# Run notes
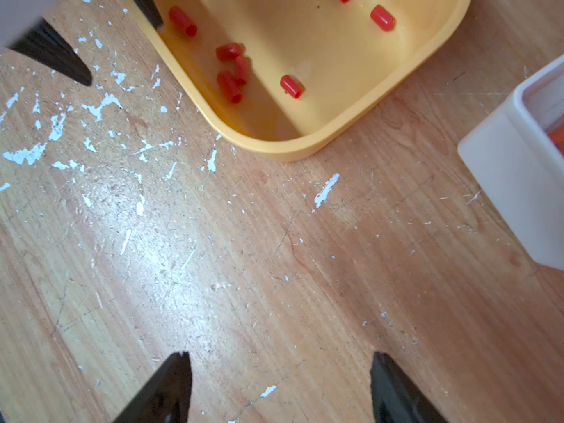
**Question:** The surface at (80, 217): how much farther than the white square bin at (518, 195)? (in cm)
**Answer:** 6.2 cm

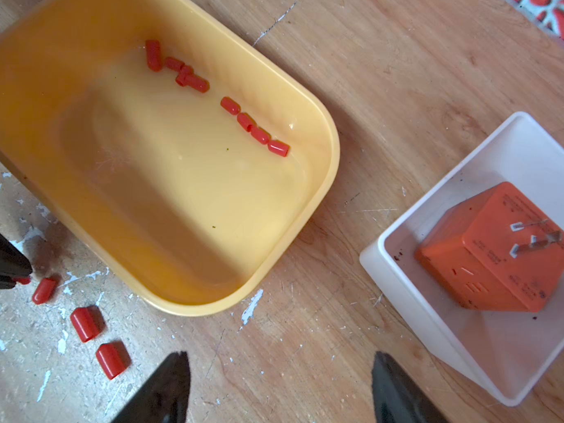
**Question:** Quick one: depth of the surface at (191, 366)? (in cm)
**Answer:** 21.0 cm

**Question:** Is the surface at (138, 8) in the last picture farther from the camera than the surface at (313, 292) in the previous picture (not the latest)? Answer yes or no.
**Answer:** yes

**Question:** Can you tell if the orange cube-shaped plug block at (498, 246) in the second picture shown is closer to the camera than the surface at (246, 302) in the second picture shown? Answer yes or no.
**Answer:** yes

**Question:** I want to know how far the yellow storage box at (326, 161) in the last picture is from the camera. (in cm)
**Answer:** 20.7 cm

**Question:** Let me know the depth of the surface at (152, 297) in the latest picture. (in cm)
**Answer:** 16.1 cm

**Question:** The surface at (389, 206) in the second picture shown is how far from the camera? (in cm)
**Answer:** 24.8 cm

